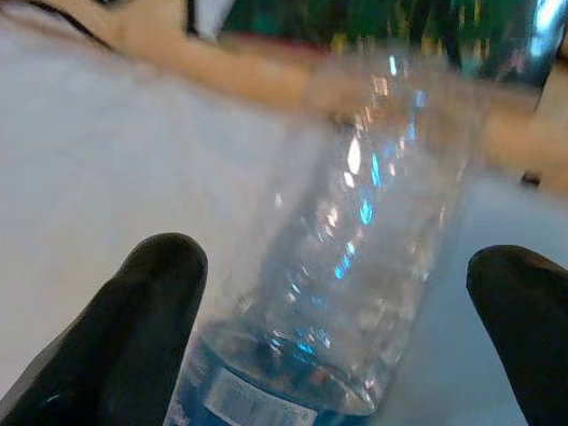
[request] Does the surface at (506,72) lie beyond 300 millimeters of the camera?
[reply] no
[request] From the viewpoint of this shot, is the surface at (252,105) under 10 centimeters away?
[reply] no
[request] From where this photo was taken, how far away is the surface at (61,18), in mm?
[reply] Looks like 264 millimeters.
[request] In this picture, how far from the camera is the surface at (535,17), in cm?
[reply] About 14.3 centimeters.
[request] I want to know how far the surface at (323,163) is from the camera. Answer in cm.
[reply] It's roughly 17.3 centimeters from the lens.
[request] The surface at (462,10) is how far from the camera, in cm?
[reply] 15.4 centimeters.
